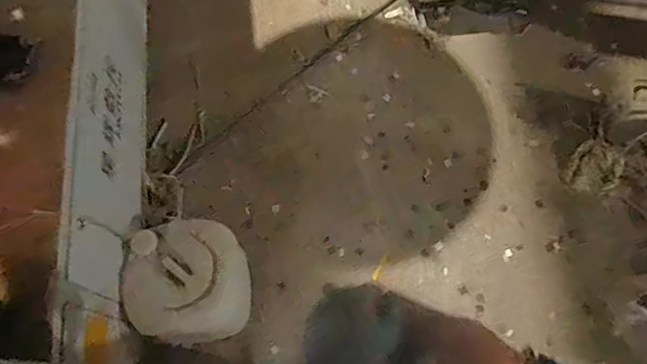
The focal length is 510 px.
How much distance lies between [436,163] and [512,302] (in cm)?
49.7

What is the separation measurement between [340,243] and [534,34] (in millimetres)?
1088

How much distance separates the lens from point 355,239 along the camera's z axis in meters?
1.613

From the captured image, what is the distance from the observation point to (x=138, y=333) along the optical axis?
1252 mm

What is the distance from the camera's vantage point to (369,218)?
163.6 cm

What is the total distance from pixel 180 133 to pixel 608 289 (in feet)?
4.764

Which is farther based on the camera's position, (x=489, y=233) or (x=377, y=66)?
(x=377, y=66)

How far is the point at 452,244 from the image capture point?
5.205ft

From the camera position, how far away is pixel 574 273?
1.579 m

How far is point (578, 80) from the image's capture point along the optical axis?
6.157 ft

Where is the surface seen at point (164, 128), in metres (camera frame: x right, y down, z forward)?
(-0.531, -0.180, 1.691)

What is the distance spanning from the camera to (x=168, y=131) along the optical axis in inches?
66.65

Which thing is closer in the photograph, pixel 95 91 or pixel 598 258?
pixel 95 91

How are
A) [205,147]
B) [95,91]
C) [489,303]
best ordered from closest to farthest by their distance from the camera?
[95,91] → [489,303] → [205,147]

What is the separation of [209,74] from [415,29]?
78.7 cm

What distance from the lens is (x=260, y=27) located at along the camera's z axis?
6.172 ft

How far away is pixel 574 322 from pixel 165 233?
124.0cm

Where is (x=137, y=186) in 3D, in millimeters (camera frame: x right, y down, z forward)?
(-527, 13, 1430)

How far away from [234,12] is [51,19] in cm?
72.9

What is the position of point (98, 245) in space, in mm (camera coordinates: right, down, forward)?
(-510, 145, 1146)

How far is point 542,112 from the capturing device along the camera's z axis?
1749 mm

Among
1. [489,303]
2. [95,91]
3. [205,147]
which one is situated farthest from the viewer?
[205,147]

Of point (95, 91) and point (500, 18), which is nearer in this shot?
point (95, 91)
